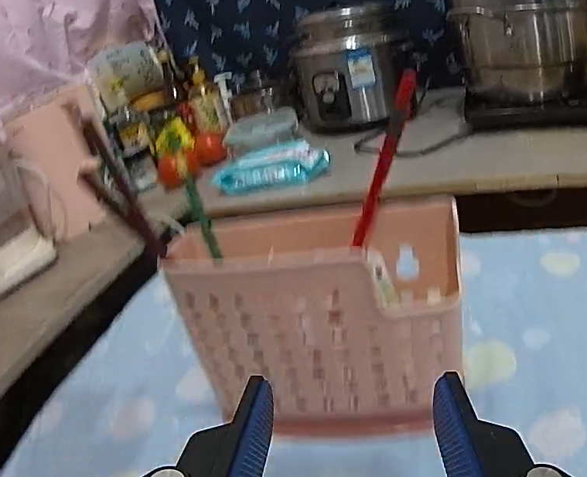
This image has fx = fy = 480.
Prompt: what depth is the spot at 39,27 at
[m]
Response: 0.924

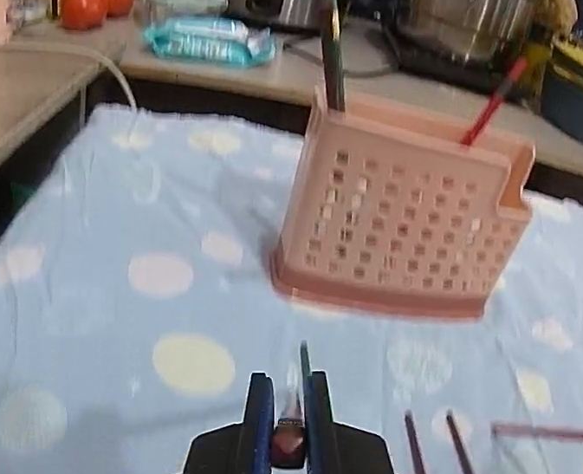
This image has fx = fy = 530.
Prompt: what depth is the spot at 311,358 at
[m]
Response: 0.361

